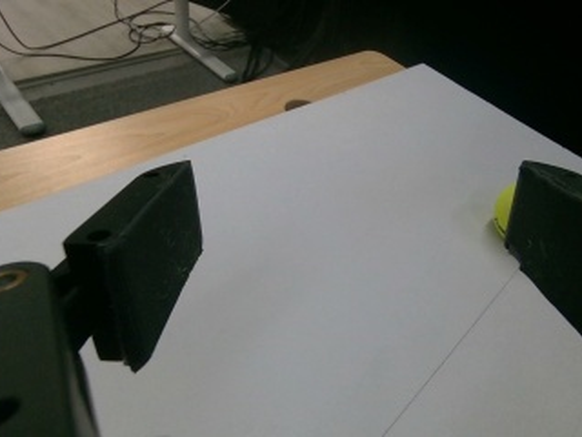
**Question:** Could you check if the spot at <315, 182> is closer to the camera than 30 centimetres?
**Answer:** no

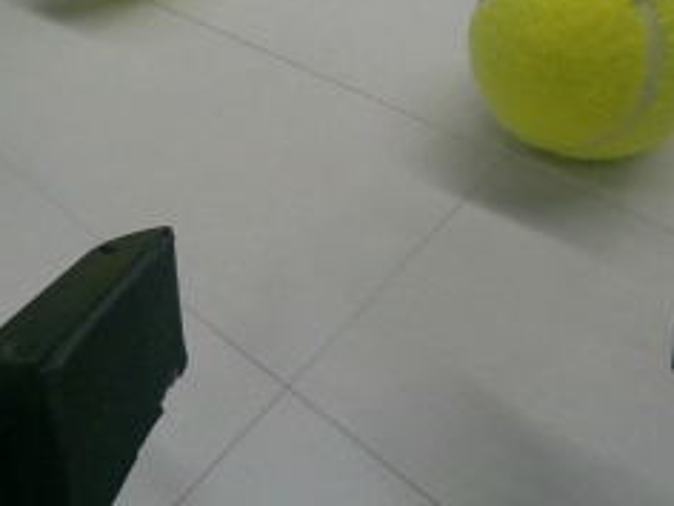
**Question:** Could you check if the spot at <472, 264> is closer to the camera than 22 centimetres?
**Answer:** yes

